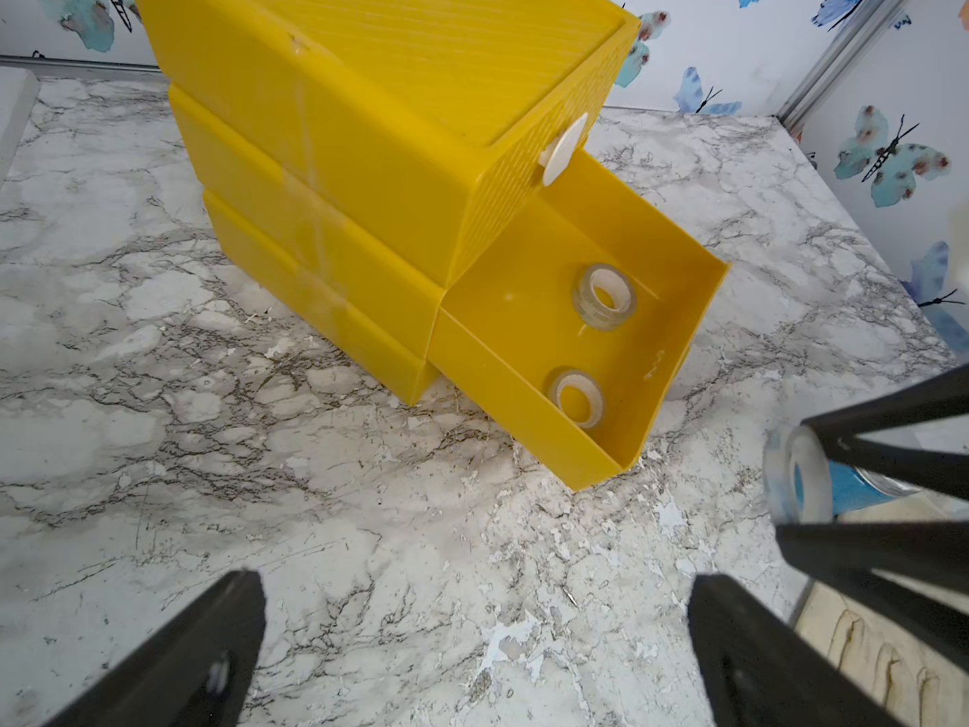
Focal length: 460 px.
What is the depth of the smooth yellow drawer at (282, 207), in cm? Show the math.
True size ≈ 19.2 cm
Endpoints: (179, 125), (432, 326)
Apparent size = √((432 − 179)² + (326 − 125)²) = 323 px
Distance from the camera = focal length × true size / apparent size = 460 × 19.2 / 323 = 27.3 cm
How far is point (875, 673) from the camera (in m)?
0.34
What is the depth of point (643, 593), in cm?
33.7
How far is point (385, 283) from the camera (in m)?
0.26
